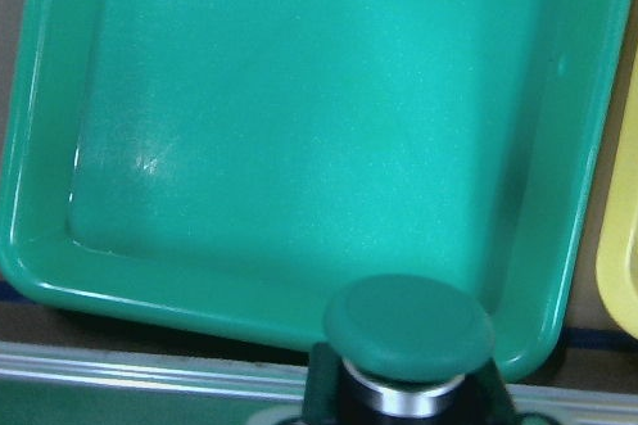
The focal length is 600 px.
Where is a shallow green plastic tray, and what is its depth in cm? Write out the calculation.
Pixel: (307, 75)
Endpoints: (21, 38), (603, 121)
Size in pixels = sqrt((603 - 21)**2 + (121 - 38)**2) = 588 px
Actual size ~ 24.8 cm
Depth = focal length * actual size / size in pixels = 600 * 24.8 / 588 = 25.3 cm
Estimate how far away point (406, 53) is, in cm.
27.3
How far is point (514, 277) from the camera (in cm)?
27.4
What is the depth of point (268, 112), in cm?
27.6
